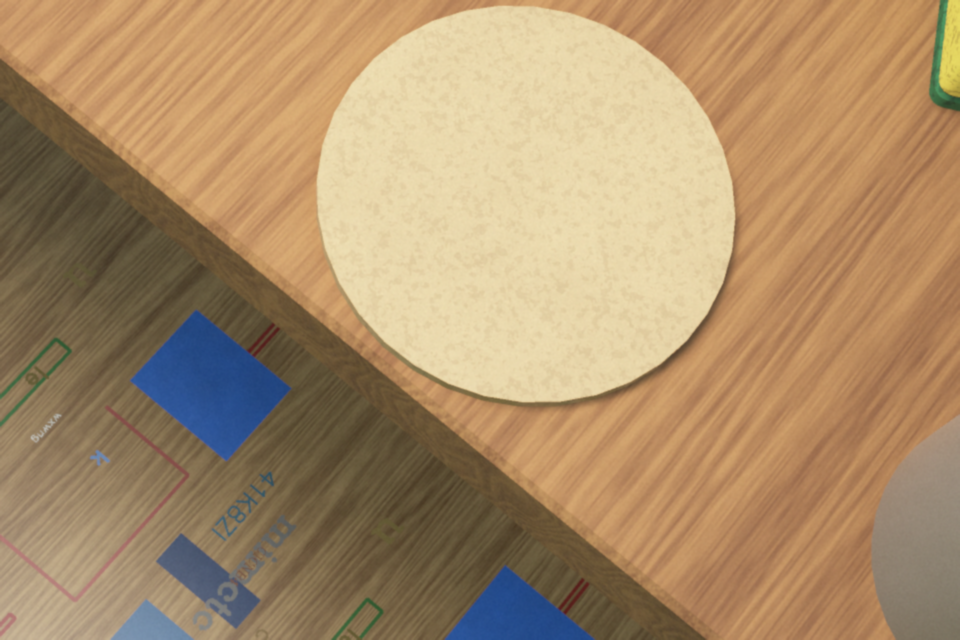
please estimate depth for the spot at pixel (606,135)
46.9 centimetres

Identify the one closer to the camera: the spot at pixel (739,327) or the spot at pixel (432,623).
the spot at pixel (739,327)

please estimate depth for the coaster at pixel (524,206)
46.1 centimetres

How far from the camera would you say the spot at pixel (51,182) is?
120.7 centimetres

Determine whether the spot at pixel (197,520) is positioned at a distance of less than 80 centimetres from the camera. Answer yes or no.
no

